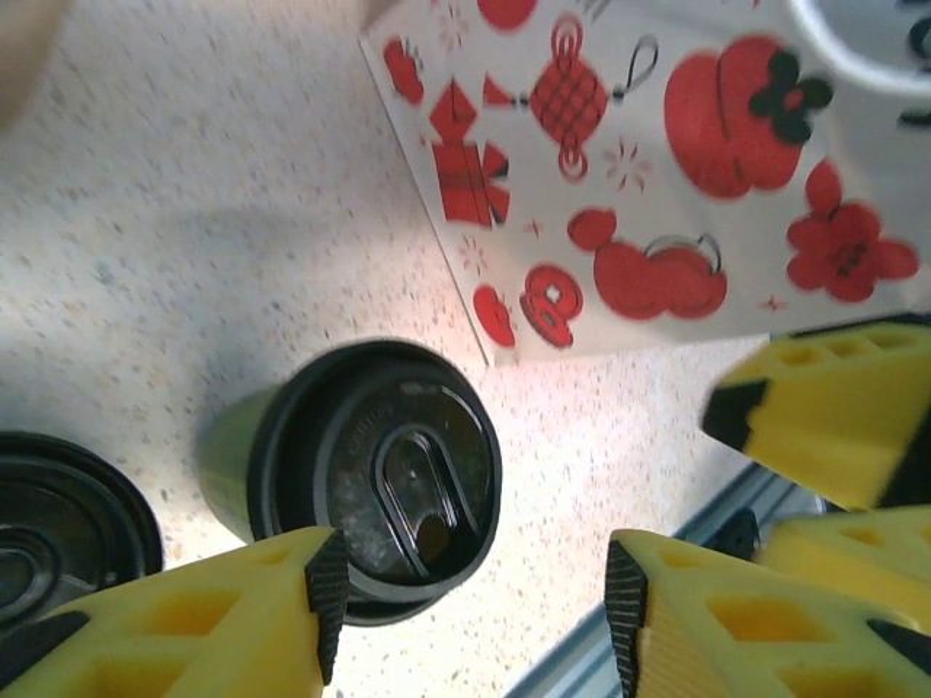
Please estimate how far the red-and-white paper bag at pixel (655, 160) lies ahead of the gripper tips along its pointing axis. [inches] No need to be exact. Just the number.

7

distance left right from fingers to the red-and-white paper bag at pixel (655, 160) (inches)? No need to be exact. Just the number. Use signs: + is right.

3

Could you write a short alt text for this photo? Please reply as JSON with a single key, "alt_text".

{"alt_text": "Yellow and black gripper fingers above a speckled surface with a black-lidded cup and a white paper item printed with red festive designs"}

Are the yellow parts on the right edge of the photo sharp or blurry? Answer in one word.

Blurry

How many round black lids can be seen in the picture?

There are two round black lids.

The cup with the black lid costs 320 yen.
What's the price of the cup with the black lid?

The cup with the black lid costs 320 yen.

